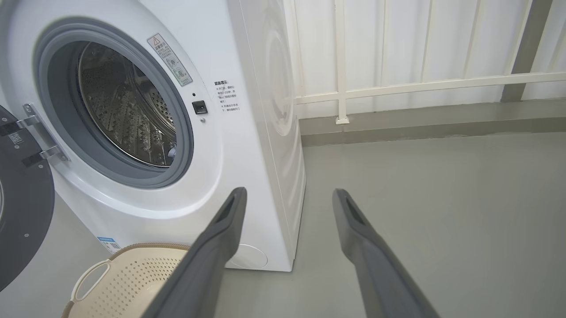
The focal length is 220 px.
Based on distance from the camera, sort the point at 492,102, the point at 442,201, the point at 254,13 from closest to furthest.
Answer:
the point at 254,13
the point at 442,201
the point at 492,102

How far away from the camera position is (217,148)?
395 mm

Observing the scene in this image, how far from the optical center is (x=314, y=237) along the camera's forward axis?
0.64 meters

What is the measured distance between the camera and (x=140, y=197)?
511 mm

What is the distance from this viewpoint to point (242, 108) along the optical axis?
1.086 ft

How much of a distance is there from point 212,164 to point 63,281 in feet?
2.32

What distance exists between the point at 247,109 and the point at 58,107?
1.371ft

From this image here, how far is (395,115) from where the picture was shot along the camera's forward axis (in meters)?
1.12

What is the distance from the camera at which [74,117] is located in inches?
18.10

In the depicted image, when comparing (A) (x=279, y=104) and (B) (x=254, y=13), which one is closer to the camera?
(B) (x=254, y=13)

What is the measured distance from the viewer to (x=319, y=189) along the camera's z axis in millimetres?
824

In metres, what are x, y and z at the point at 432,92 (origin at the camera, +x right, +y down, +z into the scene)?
(0.750, -0.334, 1.086)

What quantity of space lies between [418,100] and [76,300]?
146.4 cm

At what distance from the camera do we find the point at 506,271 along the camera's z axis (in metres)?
0.46

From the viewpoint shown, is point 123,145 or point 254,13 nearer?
point 254,13

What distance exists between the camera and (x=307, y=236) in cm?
64.7

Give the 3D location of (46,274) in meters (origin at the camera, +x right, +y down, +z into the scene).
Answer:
(-0.781, 0.385, 0.663)

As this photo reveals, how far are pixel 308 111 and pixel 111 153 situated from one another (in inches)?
35.29

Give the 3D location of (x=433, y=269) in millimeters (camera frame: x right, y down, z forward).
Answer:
(355, 264, 505)

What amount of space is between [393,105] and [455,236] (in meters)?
0.77

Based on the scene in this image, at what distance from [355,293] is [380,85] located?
2.984ft

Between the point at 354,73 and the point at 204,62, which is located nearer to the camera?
the point at 204,62

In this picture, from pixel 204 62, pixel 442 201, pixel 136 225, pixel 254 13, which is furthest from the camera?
pixel 442 201
